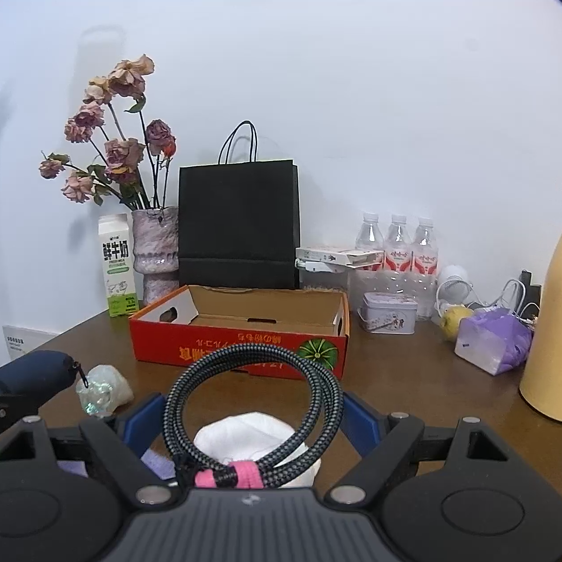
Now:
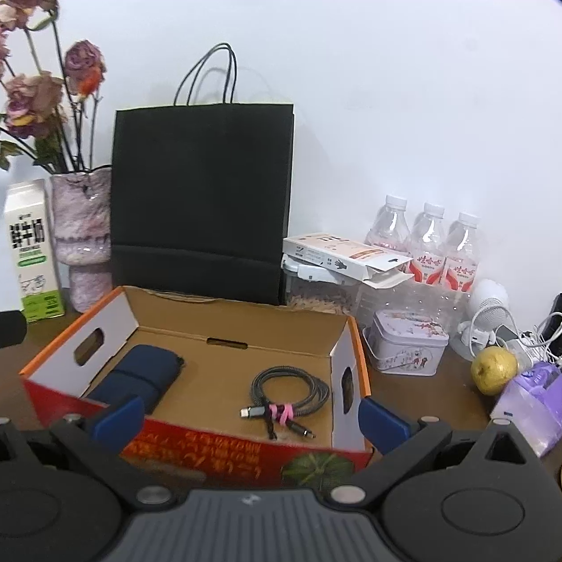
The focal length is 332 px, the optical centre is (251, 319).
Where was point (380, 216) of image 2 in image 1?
[362, 229]
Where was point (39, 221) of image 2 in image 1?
[124, 242]
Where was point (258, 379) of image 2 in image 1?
hidden
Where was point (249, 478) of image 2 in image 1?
[275, 368]
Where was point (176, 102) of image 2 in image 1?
[219, 161]
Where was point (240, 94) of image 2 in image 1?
[260, 154]
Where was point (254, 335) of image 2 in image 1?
[280, 311]
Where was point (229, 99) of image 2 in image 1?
[253, 158]
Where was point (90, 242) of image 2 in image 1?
[163, 256]
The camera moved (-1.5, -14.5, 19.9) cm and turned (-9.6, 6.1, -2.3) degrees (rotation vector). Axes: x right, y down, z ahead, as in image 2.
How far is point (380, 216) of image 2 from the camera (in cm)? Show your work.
Match in image 1: (362, 229)
Lens distortion: too large to triangulate
Depth ≈ 46.7 cm
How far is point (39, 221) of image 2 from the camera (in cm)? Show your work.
Match in image 1: (124, 242)
Lens distortion: too large to triangulate
Depth ≈ 42.7 cm
